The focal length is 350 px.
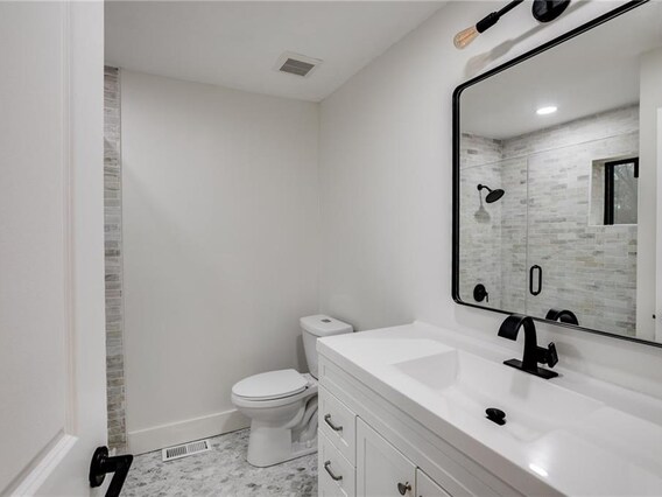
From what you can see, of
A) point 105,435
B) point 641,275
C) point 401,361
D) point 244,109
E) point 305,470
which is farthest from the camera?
point 244,109

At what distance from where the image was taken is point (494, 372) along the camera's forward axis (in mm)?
1285

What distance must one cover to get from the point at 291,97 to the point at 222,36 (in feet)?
2.83

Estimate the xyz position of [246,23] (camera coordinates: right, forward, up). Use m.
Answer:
(-0.43, 1.77, 1.14)

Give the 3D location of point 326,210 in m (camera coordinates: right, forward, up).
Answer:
(-0.04, 2.73, 0.29)

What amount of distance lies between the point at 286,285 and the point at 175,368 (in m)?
0.95

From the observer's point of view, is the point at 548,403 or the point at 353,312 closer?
the point at 548,403

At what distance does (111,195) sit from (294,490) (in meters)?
2.03

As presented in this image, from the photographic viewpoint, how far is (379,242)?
6.98 feet

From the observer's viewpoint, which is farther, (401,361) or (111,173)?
(111,173)

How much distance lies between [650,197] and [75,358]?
56.5 inches

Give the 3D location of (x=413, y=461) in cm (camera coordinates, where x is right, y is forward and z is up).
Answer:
(24, 105, -62)

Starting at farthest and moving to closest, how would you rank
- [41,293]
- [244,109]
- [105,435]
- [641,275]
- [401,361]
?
[244,109] > [401,361] > [641,275] > [105,435] > [41,293]

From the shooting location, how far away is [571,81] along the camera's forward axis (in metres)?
1.20

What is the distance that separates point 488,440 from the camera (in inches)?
32.8

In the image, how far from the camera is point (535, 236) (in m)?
1.32

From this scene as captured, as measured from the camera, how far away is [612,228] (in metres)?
1.10

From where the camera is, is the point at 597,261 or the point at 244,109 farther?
the point at 244,109

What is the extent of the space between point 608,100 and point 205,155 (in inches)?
85.4

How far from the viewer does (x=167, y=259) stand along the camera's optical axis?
7.58 feet

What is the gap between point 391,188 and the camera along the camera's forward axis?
2.03 meters

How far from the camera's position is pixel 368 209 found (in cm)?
223

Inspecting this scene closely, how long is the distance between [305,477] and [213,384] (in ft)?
2.91
